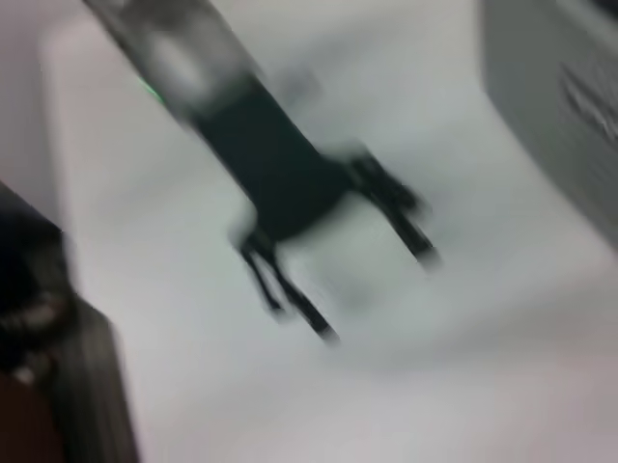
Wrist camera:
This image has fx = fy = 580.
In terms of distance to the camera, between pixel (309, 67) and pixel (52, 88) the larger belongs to pixel (52, 88).
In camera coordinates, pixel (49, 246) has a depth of 148 cm.
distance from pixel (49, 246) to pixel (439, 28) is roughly 128 cm
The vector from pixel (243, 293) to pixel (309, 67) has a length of 21 cm.
